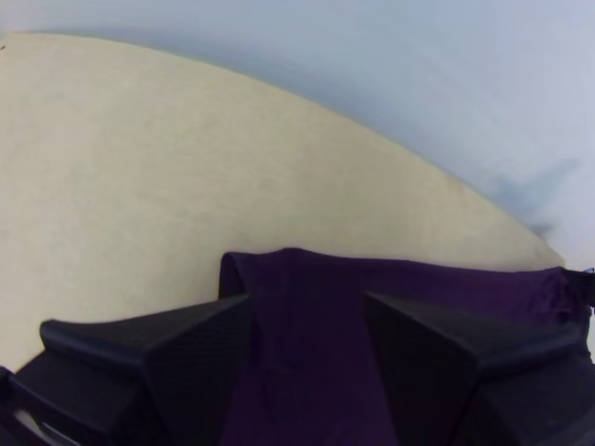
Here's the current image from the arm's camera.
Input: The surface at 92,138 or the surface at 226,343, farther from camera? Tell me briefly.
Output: The surface at 92,138, I'd say.
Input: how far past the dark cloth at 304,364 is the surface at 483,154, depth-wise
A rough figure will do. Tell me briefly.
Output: Something like 17 cm.
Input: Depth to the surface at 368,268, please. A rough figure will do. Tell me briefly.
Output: 21 cm.
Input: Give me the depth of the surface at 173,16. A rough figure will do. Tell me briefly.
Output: 19 cm, roughly.
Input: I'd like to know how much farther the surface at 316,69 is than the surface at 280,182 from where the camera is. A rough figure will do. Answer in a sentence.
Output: My estimate is 4 cm.
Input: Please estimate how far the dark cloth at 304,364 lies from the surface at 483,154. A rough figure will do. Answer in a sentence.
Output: It's about 36 cm.
